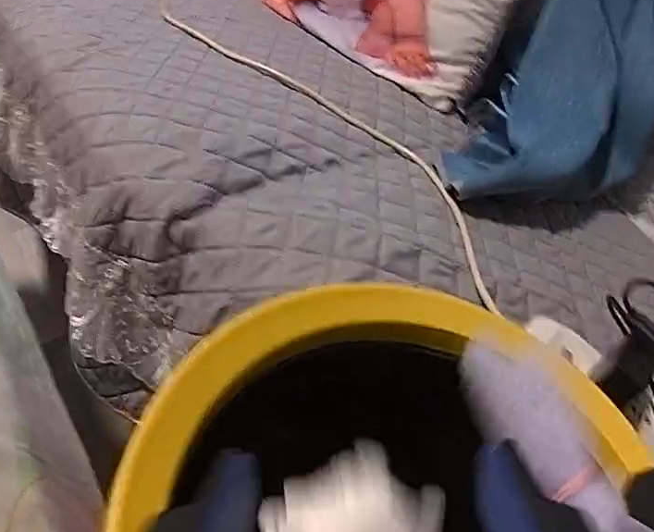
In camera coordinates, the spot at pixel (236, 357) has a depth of 8.3 inches.
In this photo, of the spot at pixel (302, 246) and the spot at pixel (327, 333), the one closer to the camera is the spot at pixel (327, 333).
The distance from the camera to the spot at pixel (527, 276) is 20.3 inches.
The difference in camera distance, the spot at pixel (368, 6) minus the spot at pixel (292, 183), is 9.9 inches.
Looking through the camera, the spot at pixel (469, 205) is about 22.4 inches away.
